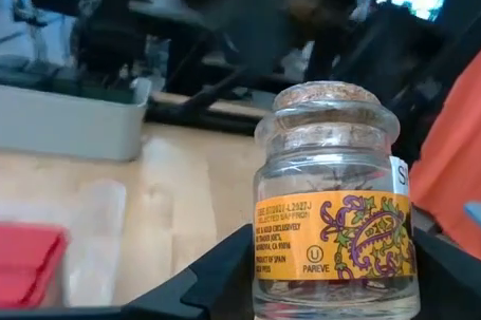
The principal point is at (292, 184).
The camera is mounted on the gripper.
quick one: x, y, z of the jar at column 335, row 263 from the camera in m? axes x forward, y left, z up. [0.076, -0.010, -0.018]
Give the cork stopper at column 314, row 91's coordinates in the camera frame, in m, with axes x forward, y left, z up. [0.091, -0.006, 0.025]
